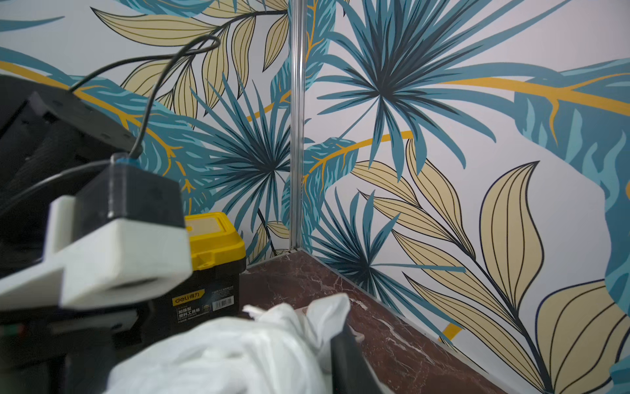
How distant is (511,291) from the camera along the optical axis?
1.201 feet

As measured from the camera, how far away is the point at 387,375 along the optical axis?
36.8cm

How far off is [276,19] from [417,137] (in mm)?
516

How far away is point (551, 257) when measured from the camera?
0.33 meters

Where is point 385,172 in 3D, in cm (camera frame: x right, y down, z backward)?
(18.0, -4.8, -52.6)

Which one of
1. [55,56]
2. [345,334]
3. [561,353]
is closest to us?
[345,334]

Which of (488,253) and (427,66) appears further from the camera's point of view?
(427,66)

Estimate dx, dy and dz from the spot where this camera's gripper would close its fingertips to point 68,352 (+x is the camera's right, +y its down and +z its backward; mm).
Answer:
(-113, 18, -7)

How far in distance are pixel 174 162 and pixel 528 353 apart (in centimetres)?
78.6

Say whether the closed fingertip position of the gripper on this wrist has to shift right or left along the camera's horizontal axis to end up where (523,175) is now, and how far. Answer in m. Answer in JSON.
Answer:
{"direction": "right", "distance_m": 0.332}

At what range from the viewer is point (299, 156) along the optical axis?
76.2 cm

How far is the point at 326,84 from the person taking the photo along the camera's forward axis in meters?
0.64

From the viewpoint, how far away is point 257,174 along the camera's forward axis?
2.310 feet

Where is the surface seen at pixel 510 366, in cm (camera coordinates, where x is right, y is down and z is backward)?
(34.0, 27.3, -37.5)

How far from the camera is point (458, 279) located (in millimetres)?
425

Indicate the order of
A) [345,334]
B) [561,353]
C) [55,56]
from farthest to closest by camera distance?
[55,56] → [561,353] → [345,334]

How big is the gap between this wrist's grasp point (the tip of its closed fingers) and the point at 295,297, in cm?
48.2

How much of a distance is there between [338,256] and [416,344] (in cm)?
29.1

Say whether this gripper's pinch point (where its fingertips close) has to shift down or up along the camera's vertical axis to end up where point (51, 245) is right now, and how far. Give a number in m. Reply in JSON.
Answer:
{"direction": "up", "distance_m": 0.033}

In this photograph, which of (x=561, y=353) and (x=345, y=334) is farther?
(x=561, y=353)

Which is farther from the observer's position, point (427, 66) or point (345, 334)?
point (427, 66)

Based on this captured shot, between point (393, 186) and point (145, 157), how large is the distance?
1.910ft

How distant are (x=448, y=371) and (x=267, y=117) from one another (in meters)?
0.70

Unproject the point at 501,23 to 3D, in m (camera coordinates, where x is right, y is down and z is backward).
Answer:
(0.298, -0.247, -0.343)

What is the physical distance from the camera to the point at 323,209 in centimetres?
71.1

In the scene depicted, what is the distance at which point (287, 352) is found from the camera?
67mm

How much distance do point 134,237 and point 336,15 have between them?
694mm
